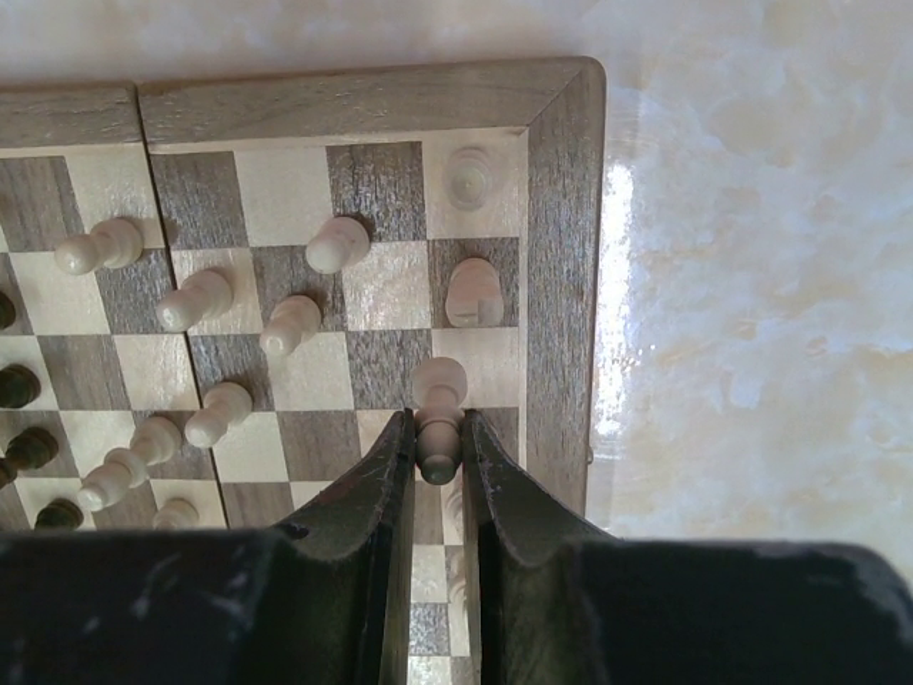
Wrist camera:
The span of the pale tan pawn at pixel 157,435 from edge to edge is 0.6 inches.
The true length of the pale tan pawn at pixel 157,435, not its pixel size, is 1.6 inches.
